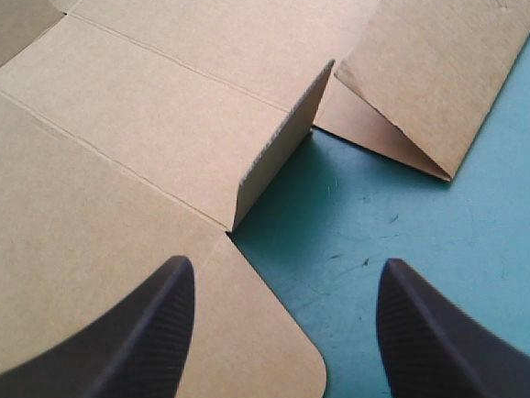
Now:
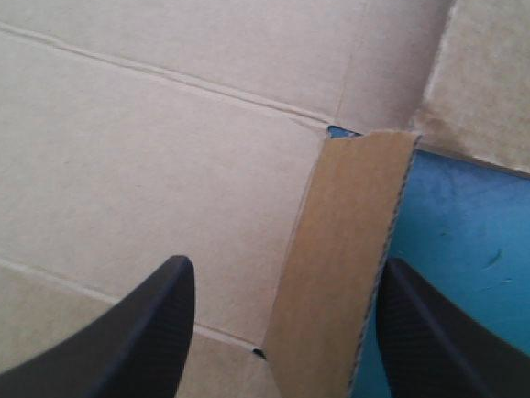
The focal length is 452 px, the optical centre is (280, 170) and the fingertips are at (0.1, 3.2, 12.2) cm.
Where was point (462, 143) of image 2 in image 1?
[362, 90]
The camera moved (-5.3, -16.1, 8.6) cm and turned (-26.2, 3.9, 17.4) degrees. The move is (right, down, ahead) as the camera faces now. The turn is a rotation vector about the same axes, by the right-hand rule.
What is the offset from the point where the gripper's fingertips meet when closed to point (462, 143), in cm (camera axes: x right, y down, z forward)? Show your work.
In image 1: (362, 90)
Lens distortion: small
Corrected for the turn = (362, 90) rotated by (26.2, -3.9, -17.4) degrees = (276, -179)
Shift in y = -179 - 143 = -322 px
Pixels from centre = -179 - 170 = -349 px
Depth = (focal length * move down - pixels from centre * move ahead) / shift = (452 * (-16.1) - (-349) * 8.6) / (-322) = (-7277.2 - (-3001.4)) / (-322) = -4275.8 / (-322) = 13.3 cm
Right of the camera = (x - centre x) * depth / focal length = (462 - 280) * 13.3 / 452 = 5.4 cm
Down from the camera = (y - centre y) * depth / focal length = (143 - 170) * 13.3 / 452 = -0.8 cm
From the fingertips = (right, down, depth) - fingertips = (5.4, -0.8, 13.3) - (0.1, 3.2, 12.2) = (5.3, -4.0, 1.1) cm
Would the fingertips close on that exact spot? no
